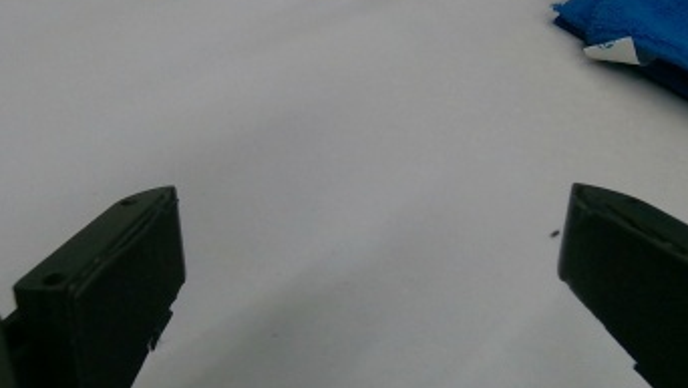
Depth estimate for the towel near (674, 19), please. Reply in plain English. The camera is 231 millimetres from the towel near (674, 19).
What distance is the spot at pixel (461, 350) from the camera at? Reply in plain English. Its depth is about 136 millimetres.
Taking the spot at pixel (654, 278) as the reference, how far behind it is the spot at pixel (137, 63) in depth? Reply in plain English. Just about 123 millimetres.
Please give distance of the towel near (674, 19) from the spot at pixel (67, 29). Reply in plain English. Around 311 millimetres, point to point.
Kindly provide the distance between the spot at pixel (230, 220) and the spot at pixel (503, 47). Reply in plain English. 164 millimetres or so.
